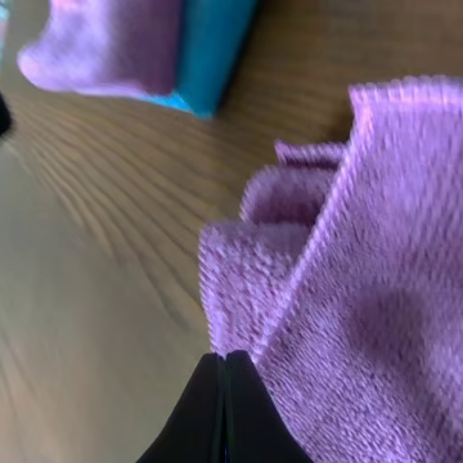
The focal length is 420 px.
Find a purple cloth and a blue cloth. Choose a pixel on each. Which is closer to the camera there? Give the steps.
Purple cloth: at (418, 272), depth: about 8.9 cm
Blue cloth: at (192, 94), depth: about 20.9 cm
Comparison: 8.9 < 20.9
Closer: purple cloth
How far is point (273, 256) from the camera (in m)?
0.109
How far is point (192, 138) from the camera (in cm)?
23.6
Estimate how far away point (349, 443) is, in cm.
9.8
